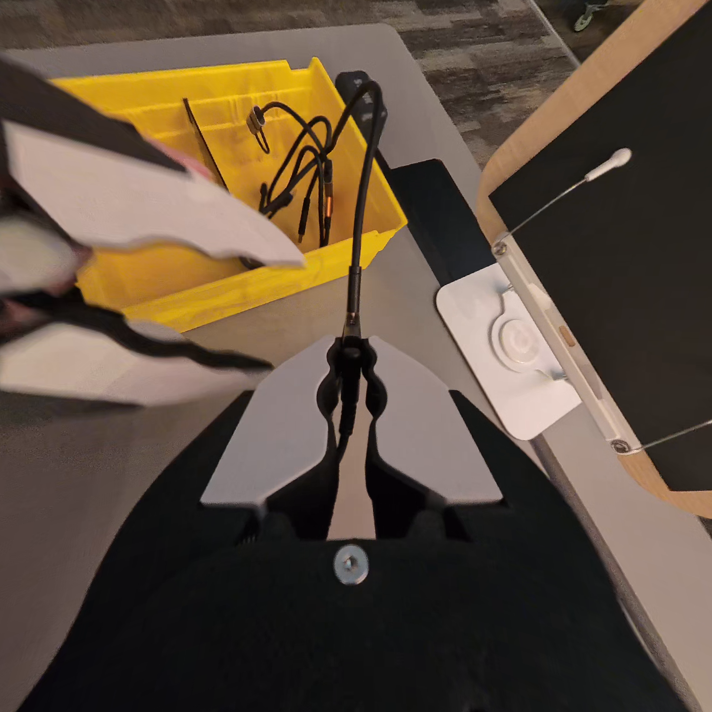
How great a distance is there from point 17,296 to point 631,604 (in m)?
0.61

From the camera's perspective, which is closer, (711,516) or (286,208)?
(711,516)

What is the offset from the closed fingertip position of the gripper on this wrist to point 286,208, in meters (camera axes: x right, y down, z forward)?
(-0.088, -0.181, 0.235)

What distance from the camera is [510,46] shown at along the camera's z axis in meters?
1.86

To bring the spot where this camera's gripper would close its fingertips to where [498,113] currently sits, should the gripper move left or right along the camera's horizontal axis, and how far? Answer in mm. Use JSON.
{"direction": "right", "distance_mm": 796}

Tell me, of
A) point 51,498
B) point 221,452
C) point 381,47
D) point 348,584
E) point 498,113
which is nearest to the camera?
point 348,584

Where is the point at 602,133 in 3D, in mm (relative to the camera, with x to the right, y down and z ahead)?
(172, -156, 209)

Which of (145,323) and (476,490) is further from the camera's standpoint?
(145,323)

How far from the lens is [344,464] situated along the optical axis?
1.064 feet

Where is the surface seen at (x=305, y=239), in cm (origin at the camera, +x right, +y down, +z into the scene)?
(-6.3, -14.7, 37.7)

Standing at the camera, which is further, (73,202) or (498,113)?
(498,113)

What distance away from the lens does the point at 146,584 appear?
2.00 inches

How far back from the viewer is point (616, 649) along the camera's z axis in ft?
0.14

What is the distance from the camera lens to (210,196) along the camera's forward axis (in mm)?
103

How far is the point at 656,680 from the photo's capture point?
42 mm

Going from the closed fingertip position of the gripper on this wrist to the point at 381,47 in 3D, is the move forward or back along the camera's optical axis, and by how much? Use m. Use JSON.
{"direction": "forward", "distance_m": 0.348}

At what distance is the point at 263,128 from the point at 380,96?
0.25 meters

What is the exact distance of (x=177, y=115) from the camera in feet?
0.99

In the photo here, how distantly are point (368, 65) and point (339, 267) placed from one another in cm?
39.4

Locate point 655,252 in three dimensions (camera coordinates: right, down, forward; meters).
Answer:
(0.207, -0.071, 0.207)

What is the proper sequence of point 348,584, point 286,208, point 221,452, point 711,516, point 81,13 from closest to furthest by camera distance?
point 348,584 → point 221,452 → point 711,516 → point 286,208 → point 81,13

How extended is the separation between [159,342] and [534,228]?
283mm

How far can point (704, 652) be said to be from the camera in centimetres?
36.4

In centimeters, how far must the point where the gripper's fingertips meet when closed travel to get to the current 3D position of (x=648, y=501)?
51.0

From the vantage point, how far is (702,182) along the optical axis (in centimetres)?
18.4

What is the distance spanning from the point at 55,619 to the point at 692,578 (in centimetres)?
69.8

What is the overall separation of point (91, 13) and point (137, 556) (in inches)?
83.60
